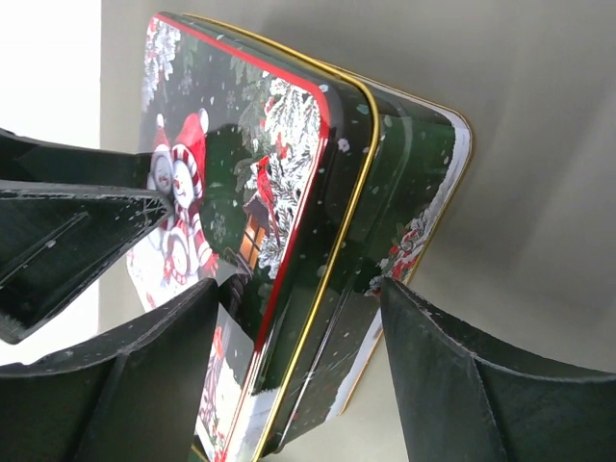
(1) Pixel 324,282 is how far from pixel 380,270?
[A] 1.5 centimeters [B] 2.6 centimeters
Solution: B
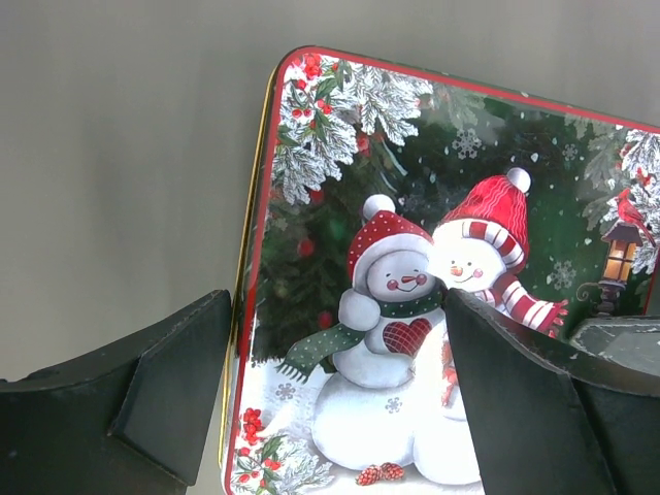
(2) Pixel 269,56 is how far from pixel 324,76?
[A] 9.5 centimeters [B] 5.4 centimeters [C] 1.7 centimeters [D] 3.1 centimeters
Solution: B
